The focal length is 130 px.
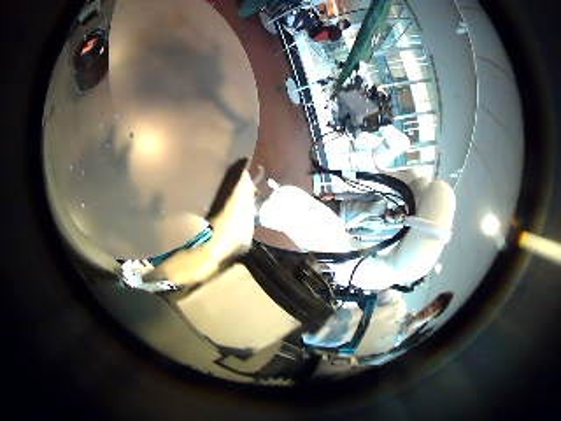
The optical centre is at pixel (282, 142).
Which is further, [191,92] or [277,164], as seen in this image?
[277,164]

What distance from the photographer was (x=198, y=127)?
34.2 cm

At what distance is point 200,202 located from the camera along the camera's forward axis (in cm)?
30.9

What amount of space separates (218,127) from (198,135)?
0.242 ft

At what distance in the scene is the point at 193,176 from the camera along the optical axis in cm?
30.9

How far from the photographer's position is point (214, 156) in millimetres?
373

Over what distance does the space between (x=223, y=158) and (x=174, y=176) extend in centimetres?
16.0

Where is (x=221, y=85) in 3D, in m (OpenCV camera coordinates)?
(-0.215, -0.202, 0.420)

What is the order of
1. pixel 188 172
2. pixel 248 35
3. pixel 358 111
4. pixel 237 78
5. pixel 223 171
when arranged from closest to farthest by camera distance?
pixel 358 111 < pixel 188 172 < pixel 223 171 < pixel 237 78 < pixel 248 35

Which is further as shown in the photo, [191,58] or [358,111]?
[191,58]

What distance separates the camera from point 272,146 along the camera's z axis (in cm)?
193.9

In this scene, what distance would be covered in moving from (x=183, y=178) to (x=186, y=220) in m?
0.11

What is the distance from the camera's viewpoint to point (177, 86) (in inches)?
11.40

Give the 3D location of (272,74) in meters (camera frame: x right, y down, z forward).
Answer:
(-0.181, -1.220, 2.222)

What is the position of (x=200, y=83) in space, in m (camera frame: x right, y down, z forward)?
(-0.256, -0.185, 0.352)

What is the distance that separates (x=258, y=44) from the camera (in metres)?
1.97

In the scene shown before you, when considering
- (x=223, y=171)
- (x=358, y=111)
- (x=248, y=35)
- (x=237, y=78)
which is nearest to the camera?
(x=358, y=111)

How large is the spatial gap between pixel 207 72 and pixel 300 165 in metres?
2.44

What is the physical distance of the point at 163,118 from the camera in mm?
257

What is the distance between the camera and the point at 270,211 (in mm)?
359

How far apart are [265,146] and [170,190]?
1.55 metres

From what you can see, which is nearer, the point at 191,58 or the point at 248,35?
the point at 191,58

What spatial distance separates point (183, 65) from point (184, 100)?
115 mm
